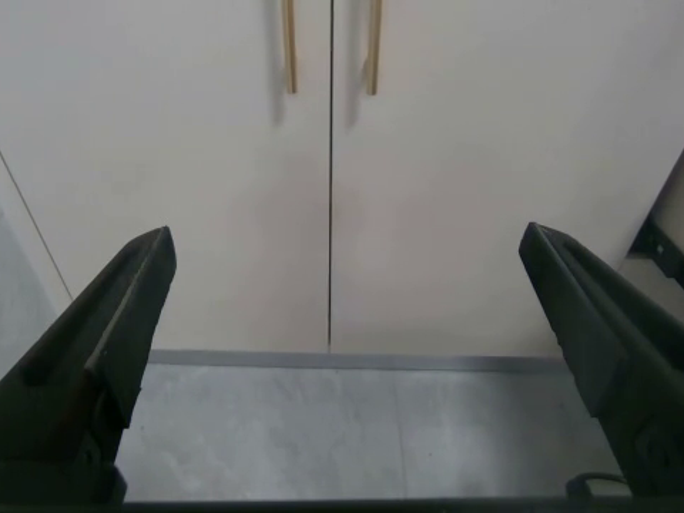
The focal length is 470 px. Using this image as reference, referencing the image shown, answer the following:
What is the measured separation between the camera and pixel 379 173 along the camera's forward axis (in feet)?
1.729

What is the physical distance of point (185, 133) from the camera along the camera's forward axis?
1.603ft

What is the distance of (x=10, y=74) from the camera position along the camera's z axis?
44.3 cm

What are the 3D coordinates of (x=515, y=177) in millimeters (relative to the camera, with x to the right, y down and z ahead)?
(193, -88, 531)

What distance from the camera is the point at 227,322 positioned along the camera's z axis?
69.0 cm

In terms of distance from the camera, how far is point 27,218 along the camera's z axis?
0.556m

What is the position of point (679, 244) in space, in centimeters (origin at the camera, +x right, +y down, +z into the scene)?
(37.7, -1.3, 53.6)

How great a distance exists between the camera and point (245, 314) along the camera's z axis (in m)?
0.677

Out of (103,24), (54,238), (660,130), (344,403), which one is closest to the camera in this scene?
(103,24)

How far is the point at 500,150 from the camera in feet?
1.668

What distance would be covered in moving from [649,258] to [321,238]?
15.97 inches

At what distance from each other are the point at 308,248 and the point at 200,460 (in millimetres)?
401

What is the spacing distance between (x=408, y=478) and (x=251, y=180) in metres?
0.506

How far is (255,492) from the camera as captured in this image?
2.257ft

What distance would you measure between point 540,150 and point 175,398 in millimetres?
686

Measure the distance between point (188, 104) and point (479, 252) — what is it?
0.389 metres

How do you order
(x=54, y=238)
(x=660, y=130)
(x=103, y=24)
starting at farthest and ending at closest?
(x=54, y=238), (x=660, y=130), (x=103, y=24)

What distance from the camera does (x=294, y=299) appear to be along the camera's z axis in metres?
0.661

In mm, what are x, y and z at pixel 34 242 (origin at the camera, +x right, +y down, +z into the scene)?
(-402, -18, 582)

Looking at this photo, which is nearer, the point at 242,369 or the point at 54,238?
the point at 54,238

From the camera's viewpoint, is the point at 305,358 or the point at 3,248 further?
the point at 305,358

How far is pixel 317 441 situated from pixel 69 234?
1.588 ft

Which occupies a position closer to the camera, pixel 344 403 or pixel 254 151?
pixel 254 151
